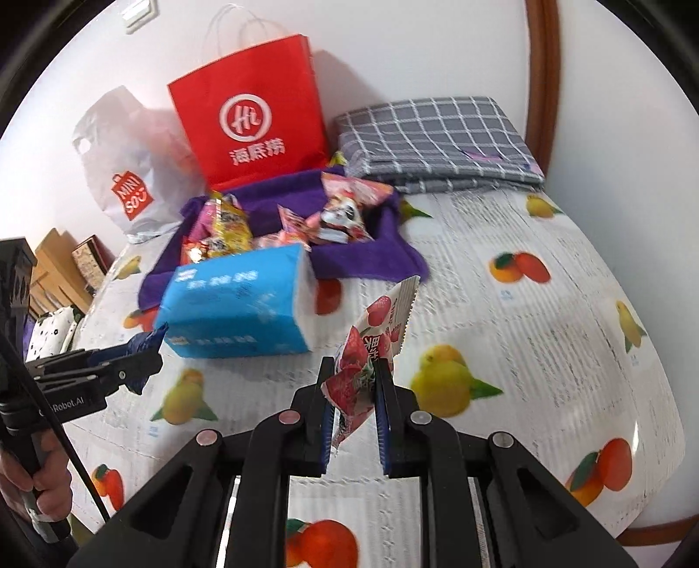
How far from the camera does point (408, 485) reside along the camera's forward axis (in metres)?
0.15

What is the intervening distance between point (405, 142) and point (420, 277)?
0.837 feet

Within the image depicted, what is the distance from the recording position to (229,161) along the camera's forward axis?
38.2 centimetres

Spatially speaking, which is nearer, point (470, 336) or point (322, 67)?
point (470, 336)

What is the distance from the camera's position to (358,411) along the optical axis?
0.10 m

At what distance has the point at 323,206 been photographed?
14.86 inches

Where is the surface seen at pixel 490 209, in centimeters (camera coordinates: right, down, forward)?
(19.8, -12.8, 34.3)

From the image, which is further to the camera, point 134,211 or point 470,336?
point 134,211

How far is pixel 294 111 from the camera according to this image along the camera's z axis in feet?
1.08

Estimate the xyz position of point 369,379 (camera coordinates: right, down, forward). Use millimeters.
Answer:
(6, 32, 100)

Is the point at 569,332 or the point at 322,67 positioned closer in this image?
the point at 569,332

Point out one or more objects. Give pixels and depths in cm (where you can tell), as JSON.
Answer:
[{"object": "blue tissue pack", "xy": [240, 306], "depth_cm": 20.5}, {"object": "fruit-print tablecloth", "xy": [524, 328], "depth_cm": 21.9}, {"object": "folded grey checked cloth", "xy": [437, 140], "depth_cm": 38.9}, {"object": "blue packet", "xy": [147, 341], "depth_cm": 15.6}, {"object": "white Miniso bag", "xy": [127, 175]}, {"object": "purple cloth", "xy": [371, 258], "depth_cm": 27.0}]

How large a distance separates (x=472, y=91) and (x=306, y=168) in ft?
1.25

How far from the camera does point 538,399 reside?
174mm

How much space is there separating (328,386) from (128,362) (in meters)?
0.15

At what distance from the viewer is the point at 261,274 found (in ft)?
0.73

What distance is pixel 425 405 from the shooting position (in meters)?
0.19

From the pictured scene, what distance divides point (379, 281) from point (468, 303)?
93mm
